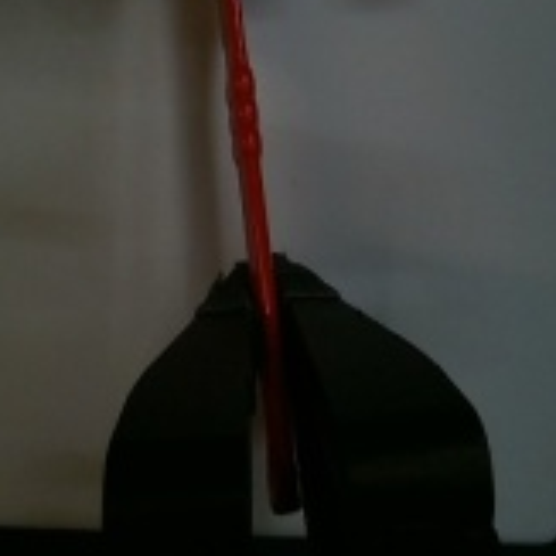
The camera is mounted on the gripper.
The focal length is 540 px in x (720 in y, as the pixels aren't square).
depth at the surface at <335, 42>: 16.2 cm
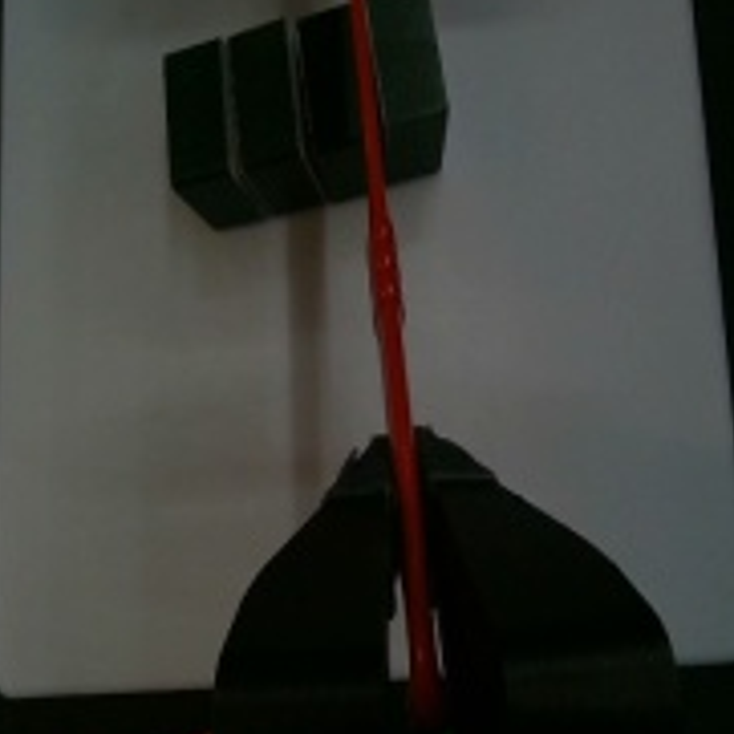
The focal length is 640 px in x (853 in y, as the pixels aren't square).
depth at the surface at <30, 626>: 23.6 cm
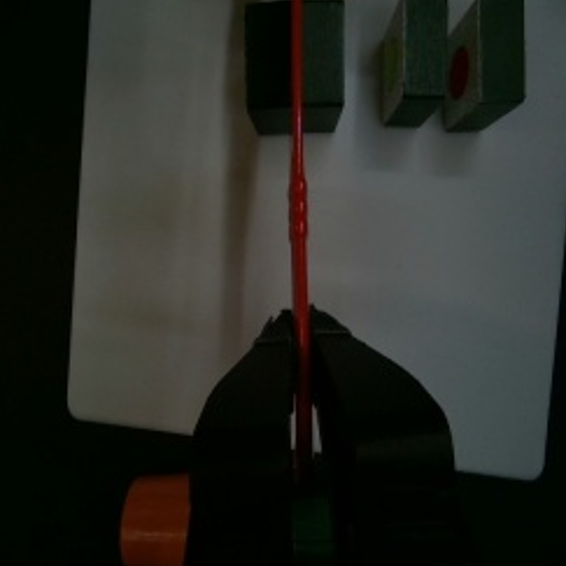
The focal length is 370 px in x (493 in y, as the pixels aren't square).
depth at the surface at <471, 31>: 16.8 cm
